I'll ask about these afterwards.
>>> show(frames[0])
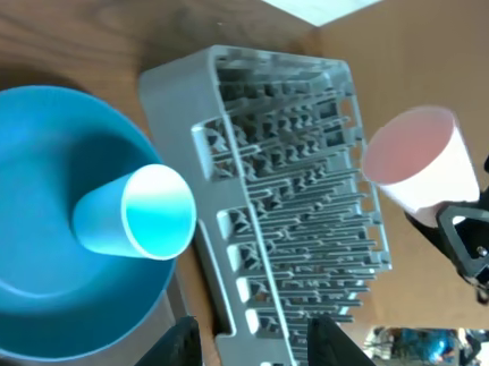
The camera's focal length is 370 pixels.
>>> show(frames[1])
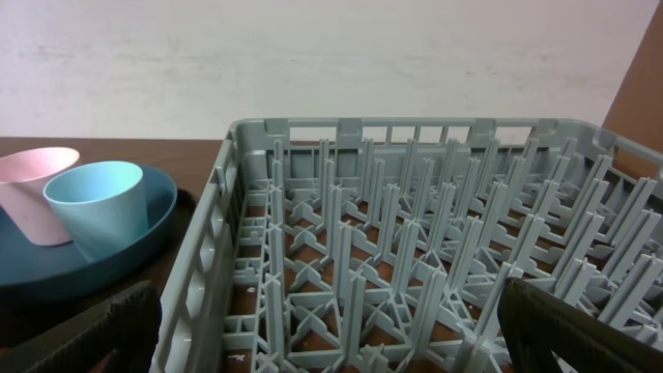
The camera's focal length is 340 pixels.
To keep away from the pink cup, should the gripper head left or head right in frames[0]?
Left.

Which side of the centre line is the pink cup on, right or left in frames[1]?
Left.

